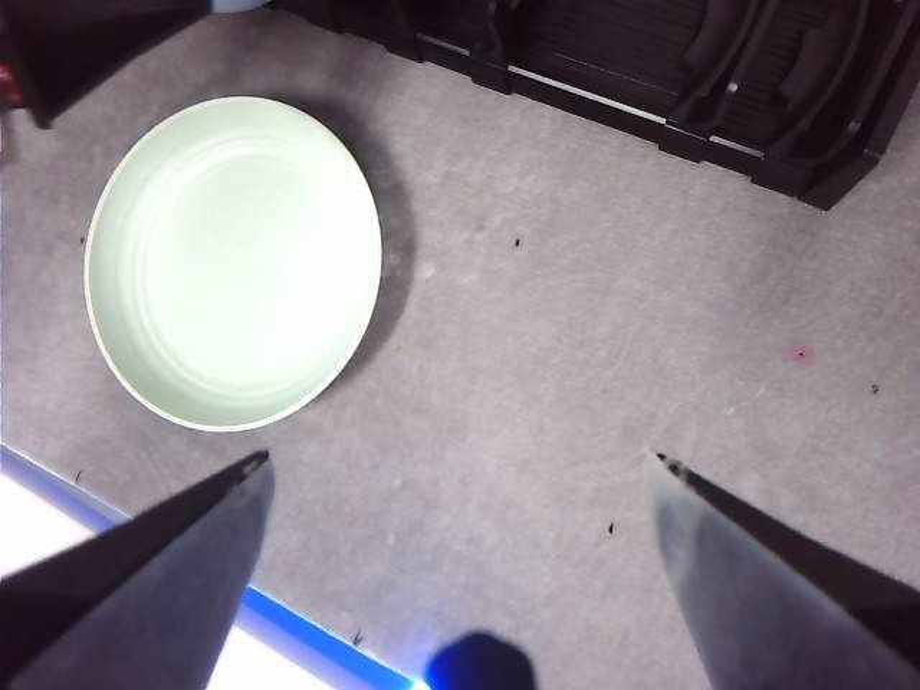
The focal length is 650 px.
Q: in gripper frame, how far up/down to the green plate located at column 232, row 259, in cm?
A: 2.8 down
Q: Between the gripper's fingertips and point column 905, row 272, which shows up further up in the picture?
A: point column 905, row 272
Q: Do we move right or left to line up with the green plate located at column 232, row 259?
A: left
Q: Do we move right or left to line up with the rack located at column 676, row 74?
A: right
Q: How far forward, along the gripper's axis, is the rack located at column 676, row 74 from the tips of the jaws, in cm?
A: 25.9
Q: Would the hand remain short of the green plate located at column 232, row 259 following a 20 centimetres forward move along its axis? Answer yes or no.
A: yes
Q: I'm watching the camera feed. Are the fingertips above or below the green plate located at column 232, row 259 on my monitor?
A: below
